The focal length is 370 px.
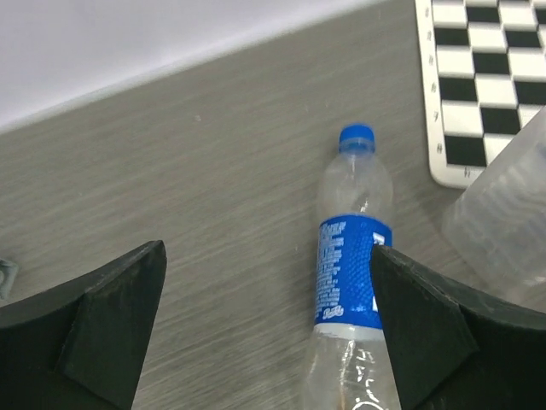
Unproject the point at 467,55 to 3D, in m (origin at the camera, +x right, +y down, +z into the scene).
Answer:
(0.207, -0.159, 0.389)

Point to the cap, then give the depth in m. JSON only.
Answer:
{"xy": [357, 132], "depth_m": 0.315}

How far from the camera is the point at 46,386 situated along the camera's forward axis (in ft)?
0.237

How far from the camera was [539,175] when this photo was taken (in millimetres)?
193

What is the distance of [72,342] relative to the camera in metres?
0.081

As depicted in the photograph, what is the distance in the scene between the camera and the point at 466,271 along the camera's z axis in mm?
298

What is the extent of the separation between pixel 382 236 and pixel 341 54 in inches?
9.17

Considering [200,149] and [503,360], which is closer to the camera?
[503,360]

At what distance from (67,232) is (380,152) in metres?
0.295

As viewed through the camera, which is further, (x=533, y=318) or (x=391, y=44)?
(x=391, y=44)

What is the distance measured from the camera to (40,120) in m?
0.383

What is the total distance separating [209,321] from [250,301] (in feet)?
0.117

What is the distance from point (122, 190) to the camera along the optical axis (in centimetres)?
34.3

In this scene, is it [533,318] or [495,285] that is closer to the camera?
[533,318]

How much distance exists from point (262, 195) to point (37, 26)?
25.3 cm

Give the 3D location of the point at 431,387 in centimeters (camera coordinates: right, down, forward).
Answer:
(4.1, 4.7, 9.4)

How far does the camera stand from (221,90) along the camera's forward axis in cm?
38.7

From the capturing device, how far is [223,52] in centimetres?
41.0
